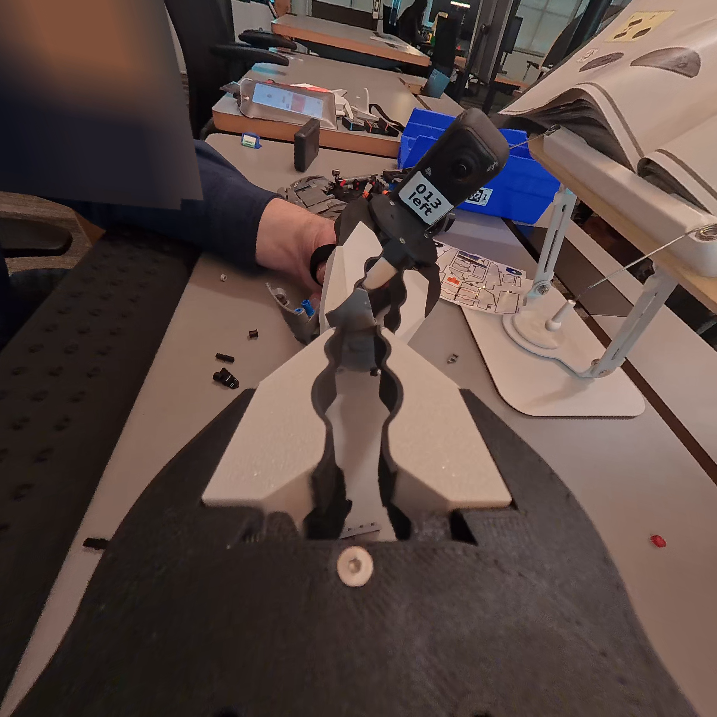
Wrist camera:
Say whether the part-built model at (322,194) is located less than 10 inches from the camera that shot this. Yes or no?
No
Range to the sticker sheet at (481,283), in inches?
Approx. 16.5 inches
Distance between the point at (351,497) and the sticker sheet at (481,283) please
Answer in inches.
Approx. 13.2 inches
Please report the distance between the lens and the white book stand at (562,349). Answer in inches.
Approx. 13.7 inches
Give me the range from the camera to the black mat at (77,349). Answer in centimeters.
Approx. 23.9 centimeters
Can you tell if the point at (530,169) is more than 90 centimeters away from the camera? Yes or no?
No
